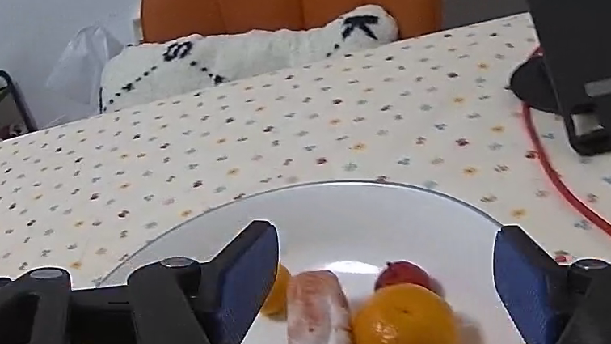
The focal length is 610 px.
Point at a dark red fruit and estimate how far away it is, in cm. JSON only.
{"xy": [398, 270], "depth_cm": 24.3}
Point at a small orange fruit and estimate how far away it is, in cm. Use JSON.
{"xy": [403, 329], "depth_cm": 20.2}
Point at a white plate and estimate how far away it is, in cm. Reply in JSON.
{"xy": [340, 227], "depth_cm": 27.8}
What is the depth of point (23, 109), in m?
1.813
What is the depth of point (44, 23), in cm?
171.3
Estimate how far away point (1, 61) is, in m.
1.748
